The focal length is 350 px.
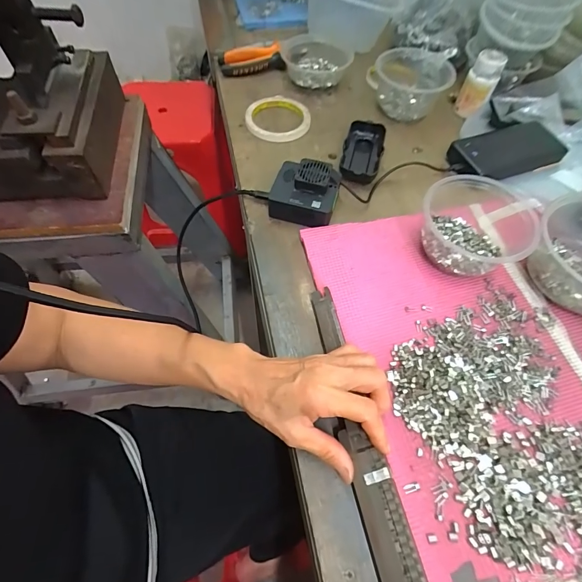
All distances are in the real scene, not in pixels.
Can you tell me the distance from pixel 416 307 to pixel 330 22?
594mm

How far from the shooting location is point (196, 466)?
1.710 feet

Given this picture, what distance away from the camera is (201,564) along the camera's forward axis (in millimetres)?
450

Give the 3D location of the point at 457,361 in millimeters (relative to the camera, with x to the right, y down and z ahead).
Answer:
(160, 68, 338)

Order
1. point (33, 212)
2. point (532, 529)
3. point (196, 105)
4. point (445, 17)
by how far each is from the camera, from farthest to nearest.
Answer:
point (196, 105) > point (445, 17) > point (33, 212) > point (532, 529)

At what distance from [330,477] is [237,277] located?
3.024 feet

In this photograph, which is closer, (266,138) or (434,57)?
(266,138)

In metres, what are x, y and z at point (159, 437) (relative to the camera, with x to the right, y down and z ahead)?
(-0.192, 0.213, 0.512)

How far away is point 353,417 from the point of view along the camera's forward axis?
27.2 cm

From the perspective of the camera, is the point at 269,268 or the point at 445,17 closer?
the point at 269,268

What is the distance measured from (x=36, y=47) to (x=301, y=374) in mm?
494

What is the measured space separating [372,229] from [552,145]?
322mm

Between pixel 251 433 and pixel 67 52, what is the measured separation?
0.571m

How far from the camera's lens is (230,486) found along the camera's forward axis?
52.3cm

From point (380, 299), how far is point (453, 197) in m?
0.153

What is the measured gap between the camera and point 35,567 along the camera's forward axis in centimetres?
23.4

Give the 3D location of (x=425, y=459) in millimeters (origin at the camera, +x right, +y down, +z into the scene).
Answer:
(115, 143, 300)

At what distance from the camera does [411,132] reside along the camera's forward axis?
537 mm

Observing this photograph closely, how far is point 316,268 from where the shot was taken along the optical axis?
395 mm

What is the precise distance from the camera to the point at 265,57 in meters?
0.585

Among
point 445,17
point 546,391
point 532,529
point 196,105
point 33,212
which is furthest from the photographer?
point 196,105

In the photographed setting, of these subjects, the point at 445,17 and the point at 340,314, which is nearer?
the point at 340,314

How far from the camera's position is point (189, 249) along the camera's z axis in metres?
1.041
